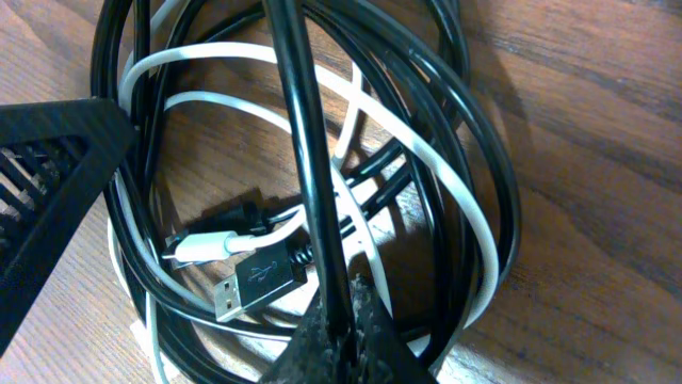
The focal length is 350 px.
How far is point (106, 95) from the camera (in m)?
0.12
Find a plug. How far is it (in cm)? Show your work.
Position in the image: (266, 277)
Edge pixels: (241, 261), (266, 304)
Span in pixels = √((266 - 241)² + (304 - 261)²) = 50 px
Real span ≈ 1.6 cm
Depth = focal length × real span / span in pixels = 350 × 1.6 / 50 = 11.2 cm
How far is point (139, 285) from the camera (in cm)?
12.9
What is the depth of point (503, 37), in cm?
7.7
